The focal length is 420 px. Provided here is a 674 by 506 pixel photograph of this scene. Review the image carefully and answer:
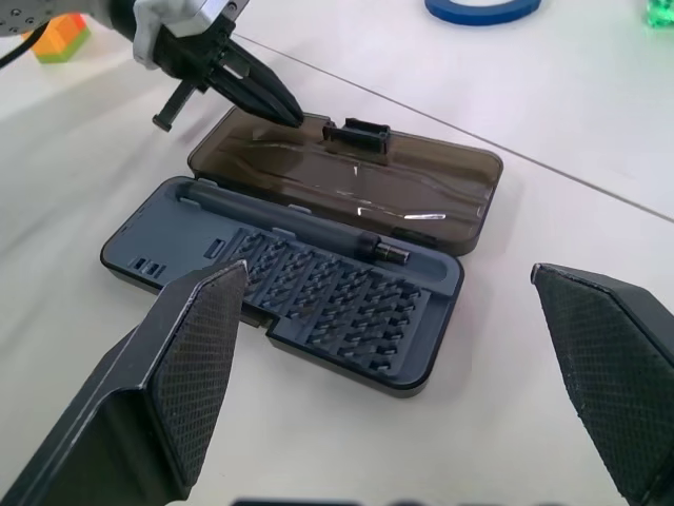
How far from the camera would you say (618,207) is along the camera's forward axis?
0.259 metres

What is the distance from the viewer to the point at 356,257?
0.236 m

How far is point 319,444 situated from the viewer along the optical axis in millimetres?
195

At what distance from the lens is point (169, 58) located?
11.10 inches

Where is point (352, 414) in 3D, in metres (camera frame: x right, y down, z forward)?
(0.010, 0.079, 0.202)

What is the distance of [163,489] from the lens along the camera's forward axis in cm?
6.6

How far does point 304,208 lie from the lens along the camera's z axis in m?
0.273

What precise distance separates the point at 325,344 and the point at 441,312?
61 mm

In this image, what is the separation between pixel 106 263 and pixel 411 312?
185mm

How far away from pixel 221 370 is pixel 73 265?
0.819 ft

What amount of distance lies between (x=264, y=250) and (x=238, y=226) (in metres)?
0.028

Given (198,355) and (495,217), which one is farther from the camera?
(495,217)

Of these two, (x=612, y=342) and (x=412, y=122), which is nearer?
(x=612, y=342)

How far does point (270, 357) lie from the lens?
22.4 cm

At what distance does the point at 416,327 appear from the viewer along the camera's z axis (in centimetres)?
20.7

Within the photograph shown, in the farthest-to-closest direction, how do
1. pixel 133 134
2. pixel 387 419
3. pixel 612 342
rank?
pixel 133 134, pixel 387 419, pixel 612 342

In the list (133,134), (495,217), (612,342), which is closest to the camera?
(612,342)

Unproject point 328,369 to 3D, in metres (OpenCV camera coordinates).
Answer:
(-0.002, 0.061, 0.216)

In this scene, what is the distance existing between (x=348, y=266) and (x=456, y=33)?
1.020 feet

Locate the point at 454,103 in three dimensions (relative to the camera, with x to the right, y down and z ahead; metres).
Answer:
(0.101, -0.123, 0.342)

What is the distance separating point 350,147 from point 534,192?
129mm

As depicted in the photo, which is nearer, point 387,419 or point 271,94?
point 387,419

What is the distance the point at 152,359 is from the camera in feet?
0.200
